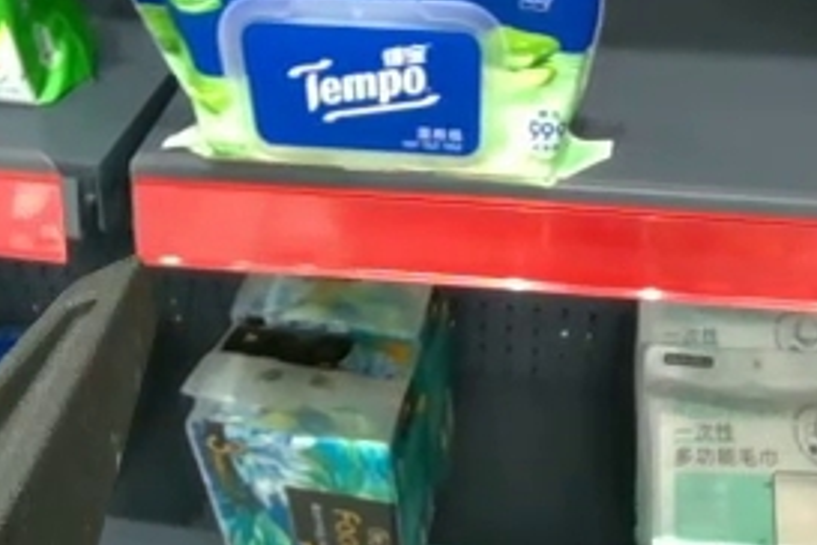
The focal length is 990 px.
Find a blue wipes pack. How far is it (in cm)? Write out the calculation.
Pixel: (381, 43)
Edges: (152, 34), (595, 50)
Size in the image = sqrt((595 - 152)^2 + (50 - 34)^2) = 443 px
Physical size ≈ 18.1 cm
Depth = focal length * physical size / size in the image = 990 * 18.1 / 443 = 40.4 cm
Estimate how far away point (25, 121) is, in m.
0.456
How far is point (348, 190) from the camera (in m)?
0.423
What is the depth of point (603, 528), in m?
0.765
